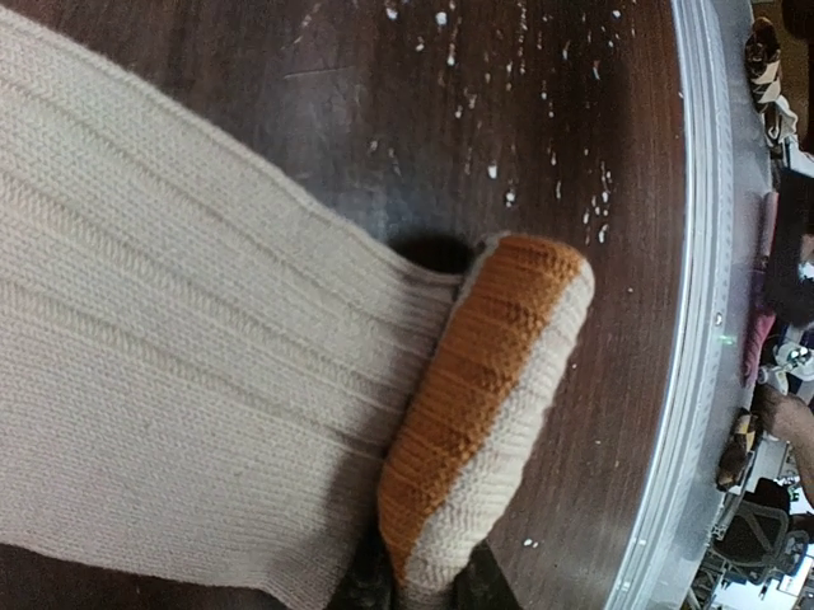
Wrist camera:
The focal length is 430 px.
Input: Is the beige ribbed sock seen at 216,348 leftwards compared to the claw? Write 1 for yes and 0 for no.
Output: 1
Input: From the wrist camera view, how far is the tan sock seen at 462,450 from the fingertips (centimetres)?
Output: 3.5 cm
